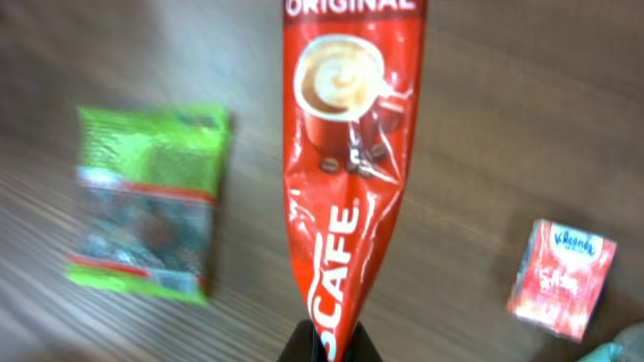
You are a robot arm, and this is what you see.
- Considering true physical size, which is larger: the red packet near x=568, y=255 or the green packet near x=152, y=151?
[A] the red packet [B] the green packet
- B
- Does the green packet near x=152, y=151 need moving right or left to be centred horizontally in the frame?
[A] left [B] right
- B
- Relative to the red packet near x=568, y=255, is the green packet near x=152, y=151 on the left or the right in the image?
[A] right [B] left
- B
- Relative to the photo, should the red packet near x=568, y=255 be pushed down or up so it arrives at the green packet near x=152, y=151?
[A] down [B] up
- B
